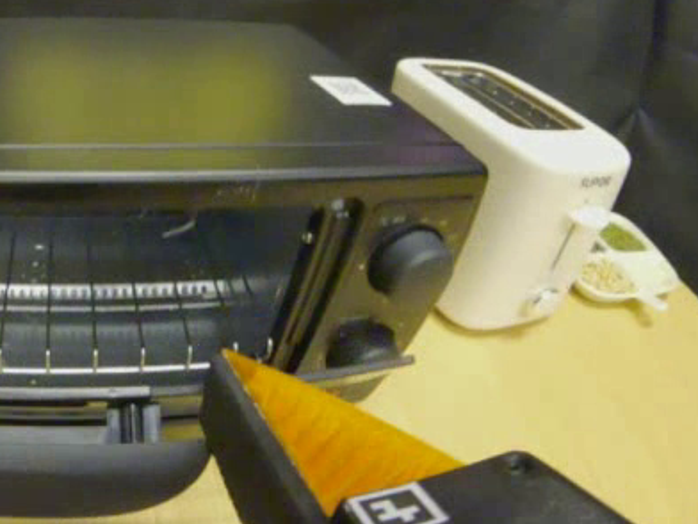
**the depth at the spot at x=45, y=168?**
~16.4 centimetres

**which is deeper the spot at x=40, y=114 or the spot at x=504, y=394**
The spot at x=504, y=394

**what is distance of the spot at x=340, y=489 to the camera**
~10.2 centimetres

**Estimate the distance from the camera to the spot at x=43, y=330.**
~28.8 centimetres

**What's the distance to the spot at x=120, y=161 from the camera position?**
~17.9 centimetres

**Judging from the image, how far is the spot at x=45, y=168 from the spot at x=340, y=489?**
~14.2 centimetres

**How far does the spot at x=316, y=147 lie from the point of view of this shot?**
~22.1 centimetres

